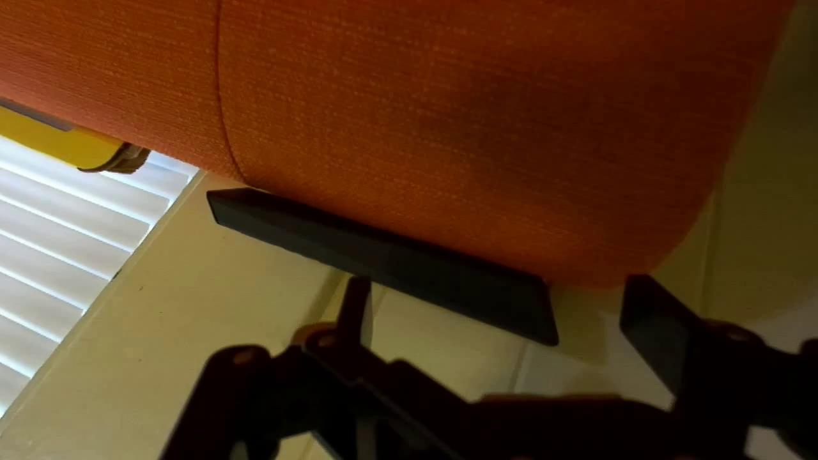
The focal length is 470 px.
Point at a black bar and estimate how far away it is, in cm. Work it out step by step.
Pixel: (498, 294)
Opposite edges: (211, 191), (552, 314)
Span in the image = √((552 − 211)² + (314 − 191)²) = 363 px
Actual span ≈ 17.8 cm
Depth = focal length × actual span ÷ span in the image = 470 × 17.8 ÷ 363 = 23.0 cm
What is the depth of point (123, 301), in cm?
26.4
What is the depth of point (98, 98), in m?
0.24
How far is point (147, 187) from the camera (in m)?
0.32
